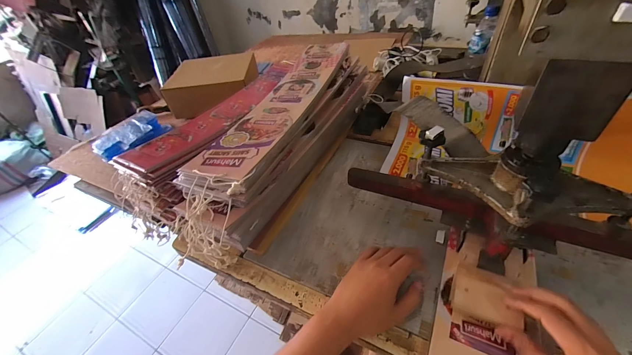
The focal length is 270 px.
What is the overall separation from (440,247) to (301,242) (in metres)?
0.239

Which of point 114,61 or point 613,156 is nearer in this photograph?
point 613,156

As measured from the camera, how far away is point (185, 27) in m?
1.918

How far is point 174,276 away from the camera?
1517 millimetres

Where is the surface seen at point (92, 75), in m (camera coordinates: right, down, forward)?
(-1.818, -0.832, 2.169)

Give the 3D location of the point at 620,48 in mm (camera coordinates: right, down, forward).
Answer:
(249, -106, 219)

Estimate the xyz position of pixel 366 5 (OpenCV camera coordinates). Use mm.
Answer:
(308, -1039, 1614)

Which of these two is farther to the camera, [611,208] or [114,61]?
[114,61]

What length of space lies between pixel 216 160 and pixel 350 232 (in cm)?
27.0

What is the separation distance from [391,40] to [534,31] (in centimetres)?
112.0

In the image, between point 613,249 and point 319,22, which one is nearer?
point 613,249

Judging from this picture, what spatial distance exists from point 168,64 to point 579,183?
2323mm

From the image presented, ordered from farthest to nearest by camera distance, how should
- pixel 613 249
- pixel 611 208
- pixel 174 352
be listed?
pixel 174 352, pixel 613 249, pixel 611 208

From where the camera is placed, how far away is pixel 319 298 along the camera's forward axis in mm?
418

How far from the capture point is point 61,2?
1.593 metres

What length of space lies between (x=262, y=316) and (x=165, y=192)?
3.332 feet

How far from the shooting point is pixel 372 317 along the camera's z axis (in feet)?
1.145

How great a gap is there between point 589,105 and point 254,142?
0.439m

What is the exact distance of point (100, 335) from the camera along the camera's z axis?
134.0cm

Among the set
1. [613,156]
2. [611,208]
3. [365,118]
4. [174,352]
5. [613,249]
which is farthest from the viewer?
[174,352]

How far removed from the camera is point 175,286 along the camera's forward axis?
146.7 centimetres

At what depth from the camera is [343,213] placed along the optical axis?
53.2 centimetres

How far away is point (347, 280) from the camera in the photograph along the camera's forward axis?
15.01 inches
